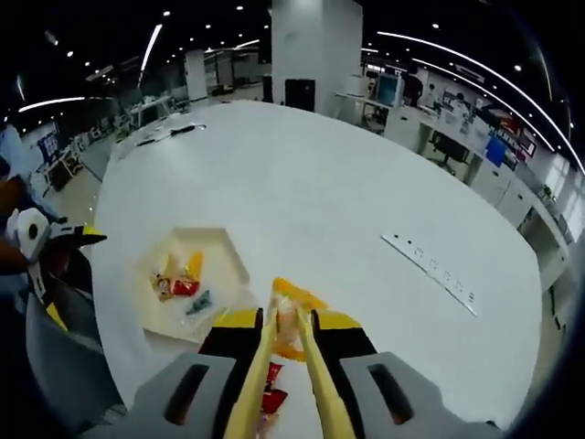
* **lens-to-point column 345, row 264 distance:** 32cm.
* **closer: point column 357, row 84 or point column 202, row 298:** Point column 202, row 298.
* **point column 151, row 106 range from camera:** 334cm.
